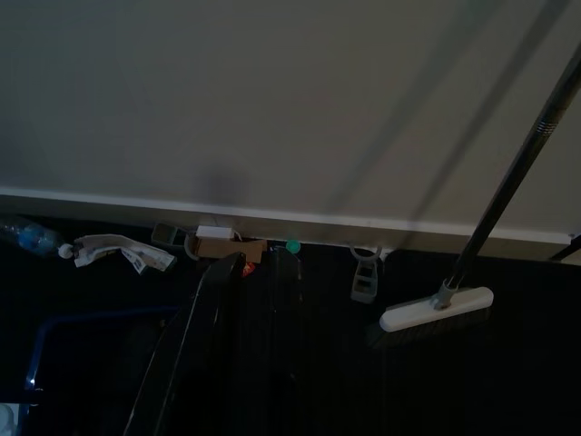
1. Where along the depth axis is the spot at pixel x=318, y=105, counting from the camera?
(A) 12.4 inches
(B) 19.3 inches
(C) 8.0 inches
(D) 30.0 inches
B
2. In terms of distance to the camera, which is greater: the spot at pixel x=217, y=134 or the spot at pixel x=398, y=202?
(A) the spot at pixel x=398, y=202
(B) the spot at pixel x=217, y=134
A
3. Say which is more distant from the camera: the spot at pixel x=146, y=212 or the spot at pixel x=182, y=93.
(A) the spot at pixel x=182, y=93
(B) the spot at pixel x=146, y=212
B
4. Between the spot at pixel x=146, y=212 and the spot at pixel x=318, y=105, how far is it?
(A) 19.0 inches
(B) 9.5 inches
A
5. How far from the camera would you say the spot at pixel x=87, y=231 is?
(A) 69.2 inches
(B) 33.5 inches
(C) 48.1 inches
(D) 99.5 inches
B
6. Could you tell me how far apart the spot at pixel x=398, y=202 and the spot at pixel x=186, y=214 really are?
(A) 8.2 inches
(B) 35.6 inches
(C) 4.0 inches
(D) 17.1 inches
D
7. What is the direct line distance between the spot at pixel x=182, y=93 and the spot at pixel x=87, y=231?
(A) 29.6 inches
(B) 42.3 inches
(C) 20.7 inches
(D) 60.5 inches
C
